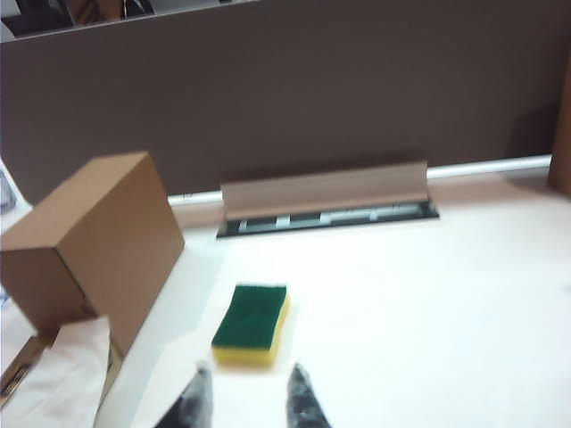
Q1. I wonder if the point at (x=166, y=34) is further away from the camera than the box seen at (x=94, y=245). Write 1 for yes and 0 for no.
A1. 1

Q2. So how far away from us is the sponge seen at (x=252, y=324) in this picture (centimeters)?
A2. 47.4 cm.

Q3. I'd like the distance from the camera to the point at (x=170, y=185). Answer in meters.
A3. About 0.797 m from the camera.

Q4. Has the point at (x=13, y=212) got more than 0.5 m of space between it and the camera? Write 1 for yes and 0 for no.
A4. 1

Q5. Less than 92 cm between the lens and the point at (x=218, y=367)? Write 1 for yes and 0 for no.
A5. 1

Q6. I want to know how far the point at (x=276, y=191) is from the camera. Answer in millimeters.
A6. I'd estimate 751 mm.

